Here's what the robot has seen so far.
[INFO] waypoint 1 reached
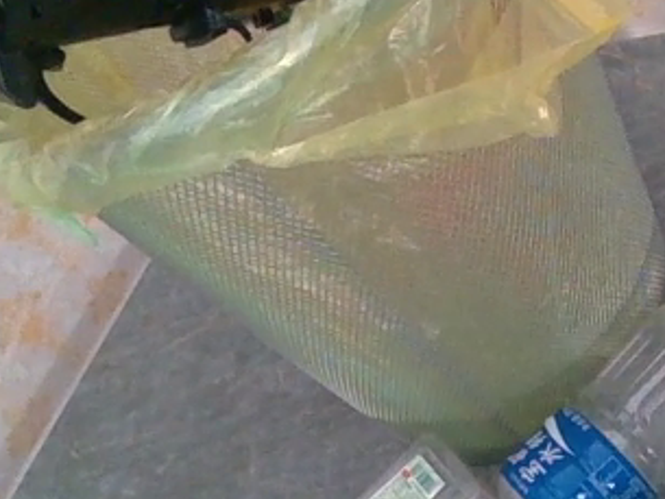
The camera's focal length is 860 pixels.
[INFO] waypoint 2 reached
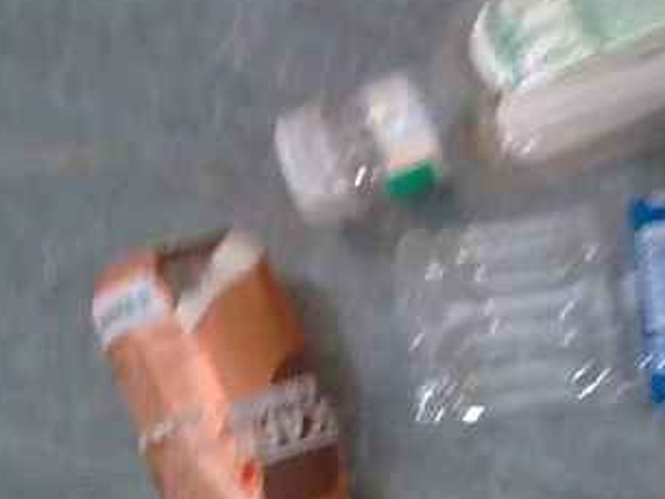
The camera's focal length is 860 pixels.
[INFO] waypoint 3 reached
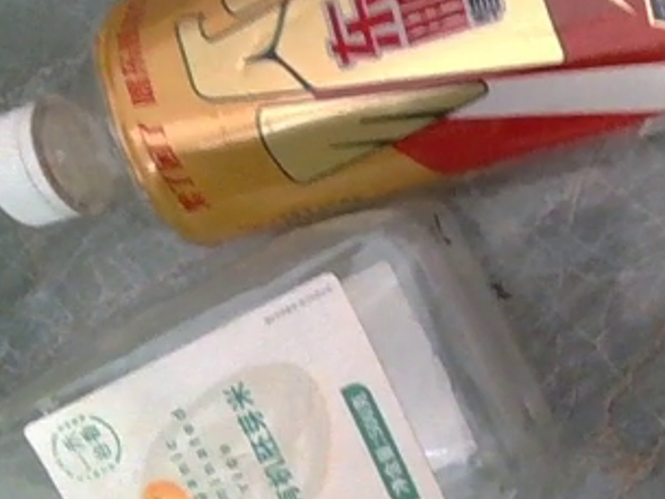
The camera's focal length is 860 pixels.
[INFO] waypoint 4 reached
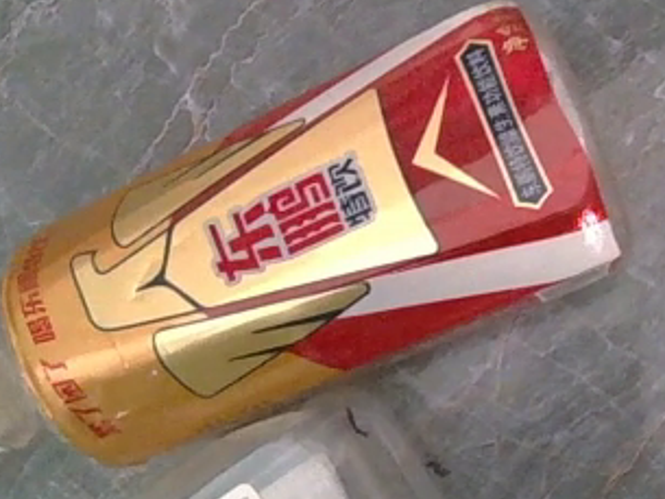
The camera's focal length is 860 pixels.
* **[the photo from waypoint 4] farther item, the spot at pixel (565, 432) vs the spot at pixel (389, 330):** spot at pixel (565, 432)
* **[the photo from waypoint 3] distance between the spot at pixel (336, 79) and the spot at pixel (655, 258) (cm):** 10
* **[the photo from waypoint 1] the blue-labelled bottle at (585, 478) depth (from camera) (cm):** 36
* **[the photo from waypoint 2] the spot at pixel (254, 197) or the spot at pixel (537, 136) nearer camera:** spot at pixel (537, 136)
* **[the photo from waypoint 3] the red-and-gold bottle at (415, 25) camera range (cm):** 18
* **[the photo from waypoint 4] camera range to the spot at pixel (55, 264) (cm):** 21
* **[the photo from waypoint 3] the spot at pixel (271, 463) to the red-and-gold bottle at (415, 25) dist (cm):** 10
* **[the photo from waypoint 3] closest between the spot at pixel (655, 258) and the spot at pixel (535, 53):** spot at pixel (535, 53)
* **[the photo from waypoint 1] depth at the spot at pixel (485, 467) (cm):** 44
